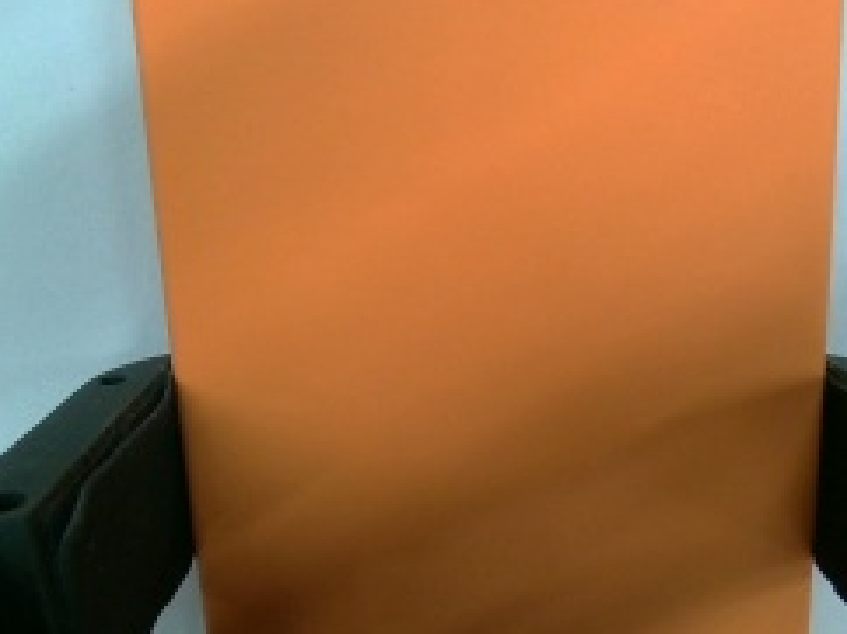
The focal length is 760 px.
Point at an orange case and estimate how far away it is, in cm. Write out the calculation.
Pixel: (495, 173)
Edges: (183, 399), (817, 399)
Apparent size = 817 - 183 = 634 px
Actual size: about 6.8 cm
Distance from the camera = focal length * actual size / apparent size = 760 * 6.8 / 634 = 8.2 cm
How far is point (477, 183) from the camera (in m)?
0.076
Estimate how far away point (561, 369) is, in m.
0.080
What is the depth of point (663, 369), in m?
0.080
